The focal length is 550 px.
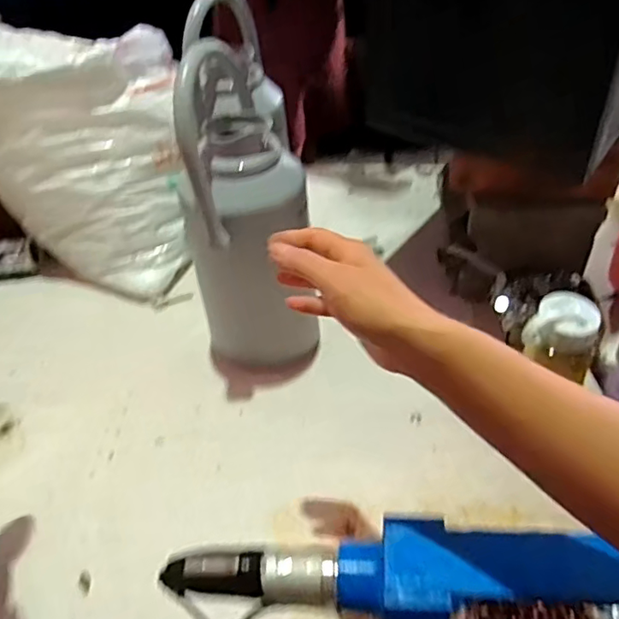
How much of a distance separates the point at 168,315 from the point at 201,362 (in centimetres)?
13.3

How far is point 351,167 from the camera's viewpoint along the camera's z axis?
1253 mm

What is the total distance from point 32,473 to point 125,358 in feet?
0.651

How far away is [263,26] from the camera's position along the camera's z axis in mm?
1240

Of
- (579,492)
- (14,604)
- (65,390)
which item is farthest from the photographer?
(65,390)

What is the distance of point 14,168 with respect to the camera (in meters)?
0.883

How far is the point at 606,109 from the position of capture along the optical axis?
58.5 centimetres

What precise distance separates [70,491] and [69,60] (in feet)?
1.957

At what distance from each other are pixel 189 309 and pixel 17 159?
35.1 cm

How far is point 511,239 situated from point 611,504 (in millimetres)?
606

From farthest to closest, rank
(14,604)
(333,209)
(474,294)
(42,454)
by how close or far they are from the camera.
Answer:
1. (333,209)
2. (474,294)
3. (42,454)
4. (14,604)

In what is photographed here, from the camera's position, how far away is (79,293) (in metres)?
0.991

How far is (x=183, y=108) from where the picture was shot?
55.8 centimetres

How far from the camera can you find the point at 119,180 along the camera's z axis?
912mm

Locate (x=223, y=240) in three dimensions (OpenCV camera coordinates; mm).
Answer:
(-98, -80, 640)

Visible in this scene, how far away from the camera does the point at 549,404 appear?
326 mm

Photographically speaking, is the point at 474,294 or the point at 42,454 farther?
the point at 474,294

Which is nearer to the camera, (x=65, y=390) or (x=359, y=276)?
(x=359, y=276)

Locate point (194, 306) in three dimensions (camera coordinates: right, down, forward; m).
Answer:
(-0.192, -0.007, 0.945)

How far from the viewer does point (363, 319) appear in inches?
14.27

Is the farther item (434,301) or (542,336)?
(434,301)

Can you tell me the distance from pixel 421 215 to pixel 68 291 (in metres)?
0.679

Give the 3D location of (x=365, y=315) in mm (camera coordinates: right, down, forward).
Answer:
(37, 4, 361)
